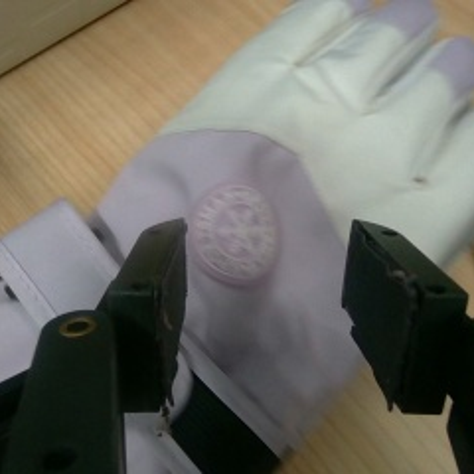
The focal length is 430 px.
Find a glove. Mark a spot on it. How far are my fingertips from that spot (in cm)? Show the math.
Where the fingertips would meet: pixel (258, 261), depth ≈ 11.2 cm
Glove: pixel (330, 133), depth ≈ 14.1 cm
Forward = object depth − fingertip depth = 14.1 − 11.2 = 2.9 cm
Right of the fingertips ≈ 2.6 cm
Down from the fingertips ≈ -4.0 cm
Distance = √(forward² + right² + down²) = √(2.9² + 2.6² + (-4.0)²) = 5.6 cm
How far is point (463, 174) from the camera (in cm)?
14.3
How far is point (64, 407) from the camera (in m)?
0.05
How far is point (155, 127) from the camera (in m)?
0.23
